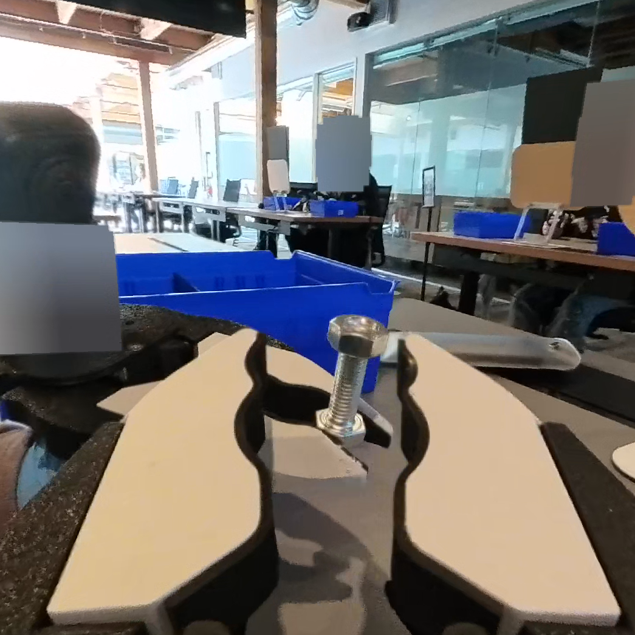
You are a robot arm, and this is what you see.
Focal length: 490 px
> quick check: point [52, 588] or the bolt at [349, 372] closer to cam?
point [52, 588]
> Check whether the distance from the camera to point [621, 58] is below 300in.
Yep
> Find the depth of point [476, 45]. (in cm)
487
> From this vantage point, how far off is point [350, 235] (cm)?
376
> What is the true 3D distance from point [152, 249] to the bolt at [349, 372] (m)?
1.30
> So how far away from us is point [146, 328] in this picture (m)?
0.21
